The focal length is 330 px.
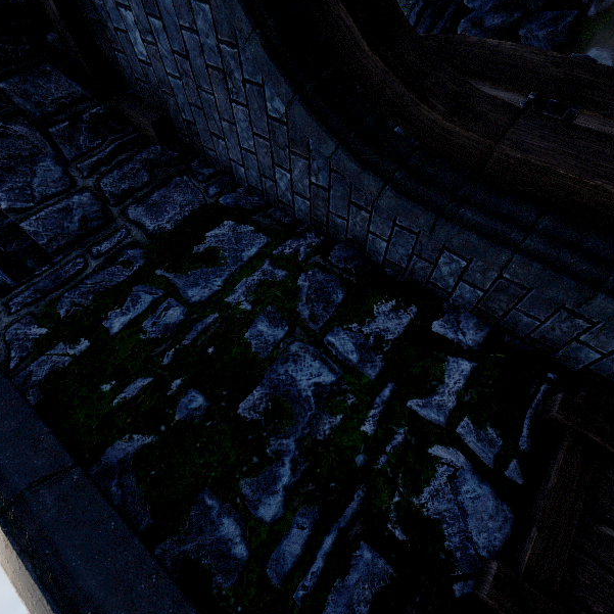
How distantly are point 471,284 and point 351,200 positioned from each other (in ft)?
3.30

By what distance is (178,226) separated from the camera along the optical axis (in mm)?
2871

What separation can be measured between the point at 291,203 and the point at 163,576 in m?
2.57

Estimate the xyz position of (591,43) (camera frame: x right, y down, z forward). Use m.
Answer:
(13.22, -12.26, 14.86)

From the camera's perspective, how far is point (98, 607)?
1409 mm

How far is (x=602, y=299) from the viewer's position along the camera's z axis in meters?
1.40

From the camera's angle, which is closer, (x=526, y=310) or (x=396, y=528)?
(x=396, y=528)

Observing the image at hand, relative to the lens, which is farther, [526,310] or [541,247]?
[526,310]

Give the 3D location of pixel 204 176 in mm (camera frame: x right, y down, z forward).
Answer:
(-979, -1260, 3162)

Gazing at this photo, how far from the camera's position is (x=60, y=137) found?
290cm

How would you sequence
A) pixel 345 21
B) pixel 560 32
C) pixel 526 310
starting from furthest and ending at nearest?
pixel 560 32 > pixel 526 310 > pixel 345 21

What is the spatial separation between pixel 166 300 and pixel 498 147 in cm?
231

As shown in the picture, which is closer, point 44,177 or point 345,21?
point 345,21

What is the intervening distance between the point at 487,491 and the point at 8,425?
2696mm

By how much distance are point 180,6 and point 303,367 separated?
2473 millimetres

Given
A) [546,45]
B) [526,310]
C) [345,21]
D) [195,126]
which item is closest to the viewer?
[345,21]

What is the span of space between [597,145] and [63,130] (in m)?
3.86

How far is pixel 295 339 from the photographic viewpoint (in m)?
2.29

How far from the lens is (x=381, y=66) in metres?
1.64

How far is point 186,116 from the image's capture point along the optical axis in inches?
116

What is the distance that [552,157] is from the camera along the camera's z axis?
148 centimetres

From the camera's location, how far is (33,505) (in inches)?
63.4

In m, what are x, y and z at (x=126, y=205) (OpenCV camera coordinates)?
(-1.59, -0.89, 2.91)
